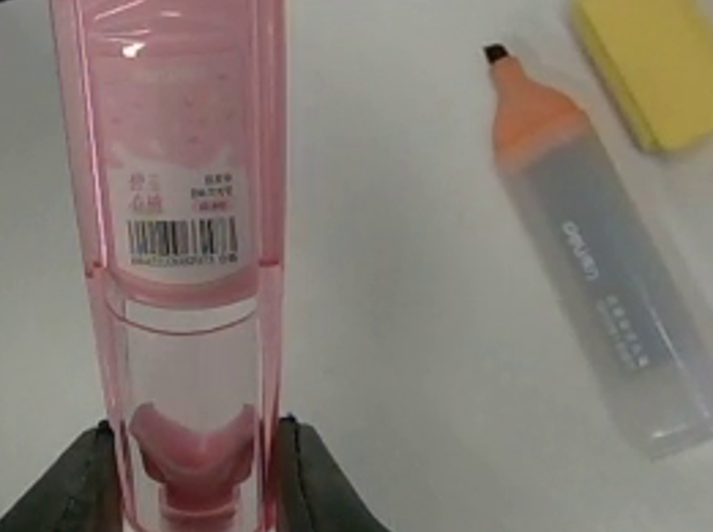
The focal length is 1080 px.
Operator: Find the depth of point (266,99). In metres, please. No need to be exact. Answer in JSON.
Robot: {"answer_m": 0.13}
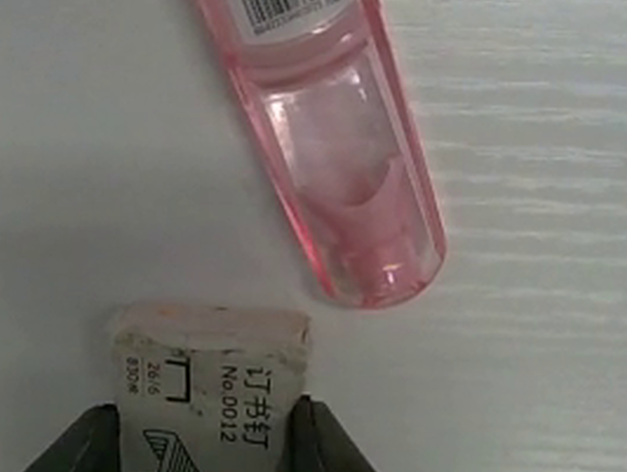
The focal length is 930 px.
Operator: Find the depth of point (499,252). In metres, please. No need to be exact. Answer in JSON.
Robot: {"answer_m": 0.15}
